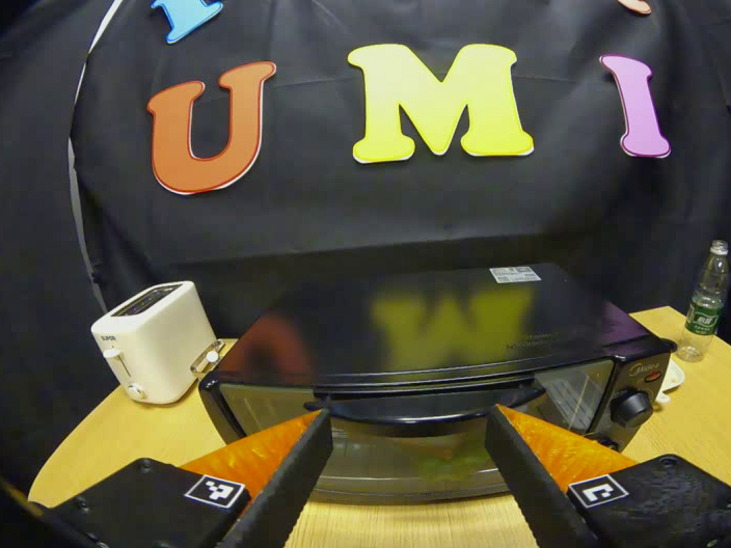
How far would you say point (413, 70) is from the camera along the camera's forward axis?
0.472m

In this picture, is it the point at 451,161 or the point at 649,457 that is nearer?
the point at 649,457

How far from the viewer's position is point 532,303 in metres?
0.233

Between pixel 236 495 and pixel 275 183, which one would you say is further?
pixel 275 183

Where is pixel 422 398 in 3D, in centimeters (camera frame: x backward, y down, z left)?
(-15.2, 7.0, -2.6)

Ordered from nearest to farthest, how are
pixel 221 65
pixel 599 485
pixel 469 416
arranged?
pixel 599 485 → pixel 469 416 → pixel 221 65

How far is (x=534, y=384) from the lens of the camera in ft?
0.495

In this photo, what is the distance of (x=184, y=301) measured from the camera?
0.471 m

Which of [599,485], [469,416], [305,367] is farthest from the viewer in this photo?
[305,367]

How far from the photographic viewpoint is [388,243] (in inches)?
21.48

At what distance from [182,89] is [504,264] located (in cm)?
74.4

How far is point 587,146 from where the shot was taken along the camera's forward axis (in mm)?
466

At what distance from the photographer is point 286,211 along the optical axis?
546mm

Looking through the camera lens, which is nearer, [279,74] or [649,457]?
[649,457]

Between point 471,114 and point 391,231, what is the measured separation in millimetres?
273

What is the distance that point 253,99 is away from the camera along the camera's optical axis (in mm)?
500

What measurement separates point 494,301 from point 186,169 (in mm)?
591

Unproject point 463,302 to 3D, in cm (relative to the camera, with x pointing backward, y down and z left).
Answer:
(-25.3, 2.6, -7.7)

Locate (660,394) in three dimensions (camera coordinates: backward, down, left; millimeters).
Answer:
(-246, 167, -339)

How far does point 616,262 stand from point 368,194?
20.04 inches

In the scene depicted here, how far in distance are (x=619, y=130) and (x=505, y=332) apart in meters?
0.592

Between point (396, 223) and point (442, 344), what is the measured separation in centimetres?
37.2

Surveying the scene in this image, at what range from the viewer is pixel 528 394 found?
0.141 metres
